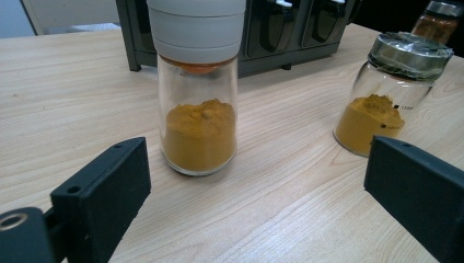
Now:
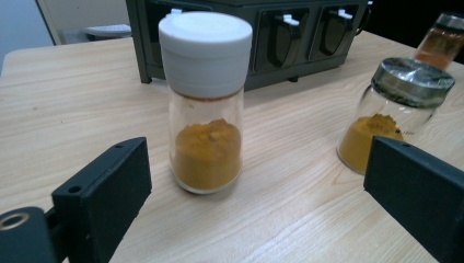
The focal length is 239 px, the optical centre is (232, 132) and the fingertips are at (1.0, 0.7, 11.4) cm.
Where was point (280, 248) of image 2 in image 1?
[279, 228]
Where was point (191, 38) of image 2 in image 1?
out of view
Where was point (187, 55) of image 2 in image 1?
[177, 12]
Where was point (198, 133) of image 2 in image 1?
[190, 111]
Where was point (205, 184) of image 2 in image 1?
[198, 165]
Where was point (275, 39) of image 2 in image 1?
[268, 23]
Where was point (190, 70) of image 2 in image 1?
[180, 30]
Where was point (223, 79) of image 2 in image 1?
[217, 42]
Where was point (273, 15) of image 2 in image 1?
out of view
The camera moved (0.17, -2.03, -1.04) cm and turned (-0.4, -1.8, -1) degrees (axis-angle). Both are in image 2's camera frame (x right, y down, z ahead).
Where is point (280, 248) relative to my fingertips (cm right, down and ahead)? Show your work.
In image 1: (279, 228)
Lens distortion: small
With the camera's turn undone = (279, 228) rotated by (0.4, 1.8, 1) degrees = (285, 228)
Parallax in y = 228 − 248 = -20 px
Pixels from centre = 228 − 132 = 96 px
Depth = (focal length × move down − pixels from centre × move ahead) ÷ parallax = (239 × (-2.03) − 96 × (-1.04)) ÷ (-20) = (-485.17 − (-99.84)) ÷ (-20) = -385.33 ÷ (-20) = 19.3 cm
Right of the camera = (x − centre x) × depth ÷ focal length = (280 − 232) × 19.3 ÷ 239 = 3.9 cm
Down from the camera = (y − centre y) × depth ÷ focal length = (248 − 132) × 19.3 ÷ 239 = 9.4 cm
Offset = (right, down, depth) − fingertips = (3.9, 9.4, 19.3) − (1.0, 0.7, 11.4) = (2.9, 8.7, 7.9) cm
Would closing now pinch that exact spot? no
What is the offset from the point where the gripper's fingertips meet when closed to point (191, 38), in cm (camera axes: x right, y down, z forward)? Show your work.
In image 1: out of view, so can't triangulate
Estimated depth ≈ 13.3 cm
Right of the camera = (x − centre x) × depth ÷ focal length = (191 − 232) × 13.3 ÷ 239 = -2.3 cm
Down from the camera = (y − centre y) × depth ÷ focal length = (38 − 132) × 13.3 ÷ 239 = -5.2 cm
Offset = (right, down, depth) − fingertips = (-2.3, -5.2, 13.3) − (1.0, 0.7, 11.4) = (-3.3, -5.9, 1.9) cm
Would closing now pinch that exact spot? no
